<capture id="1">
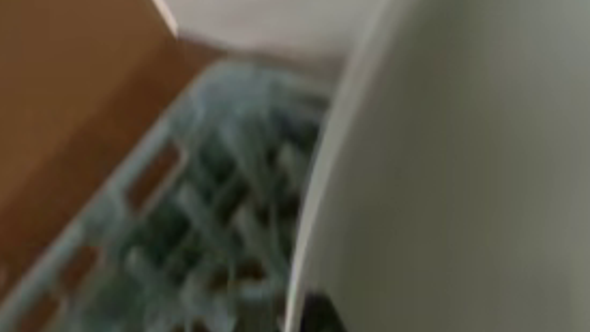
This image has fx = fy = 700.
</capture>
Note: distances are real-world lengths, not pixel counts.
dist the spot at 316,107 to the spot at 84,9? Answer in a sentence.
The distance of the spot at 316,107 from the spot at 84,9 is about 29.8 cm.

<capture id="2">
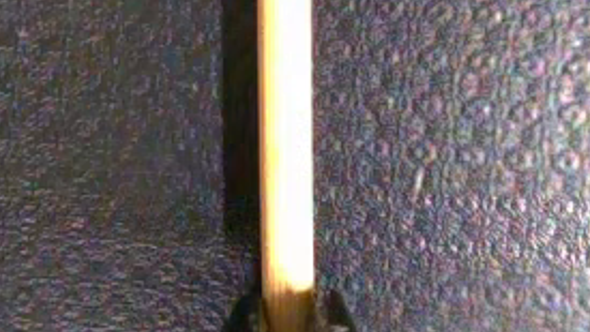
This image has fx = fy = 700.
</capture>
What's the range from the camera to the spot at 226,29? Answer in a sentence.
The estimated depth of the spot at 226,29 from the camera is 9.9 cm.

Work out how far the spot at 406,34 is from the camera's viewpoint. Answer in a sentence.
Measured from the camera, the spot at 406,34 is 9.8 cm away.

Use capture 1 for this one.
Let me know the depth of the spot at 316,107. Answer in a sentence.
In camera coordinates, the spot at 316,107 has a depth of 52.0 cm.

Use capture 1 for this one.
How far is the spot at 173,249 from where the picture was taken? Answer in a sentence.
The spot at 173,249 sits 52.5 cm from the camera.

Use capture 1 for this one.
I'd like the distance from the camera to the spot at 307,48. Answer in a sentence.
The distance between the lens and the spot at 307,48 is 63.8 cm.

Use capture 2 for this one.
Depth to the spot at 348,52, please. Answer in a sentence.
The z-distance from the camera to the spot at 348,52 is 9.9 cm.

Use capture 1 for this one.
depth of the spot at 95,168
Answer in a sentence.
The spot at 95,168 appears at a camera distance of 66.3 cm.

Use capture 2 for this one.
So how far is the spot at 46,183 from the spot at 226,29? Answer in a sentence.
The direct distance between the spot at 46,183 and the spot at 226,29 works out to 3.5 cm.

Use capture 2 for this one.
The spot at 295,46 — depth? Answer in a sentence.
The spot at 295,46 has a depth from the camera of 9.5 cm.

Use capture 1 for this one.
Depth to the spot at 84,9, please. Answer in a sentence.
The spot at 84,9 lies at roughly 68.0 cm from the camera.

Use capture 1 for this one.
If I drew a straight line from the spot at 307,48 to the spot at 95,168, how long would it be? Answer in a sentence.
The distance from the spot at 307,48 to the spot at 95,168 is 23.0 cm.

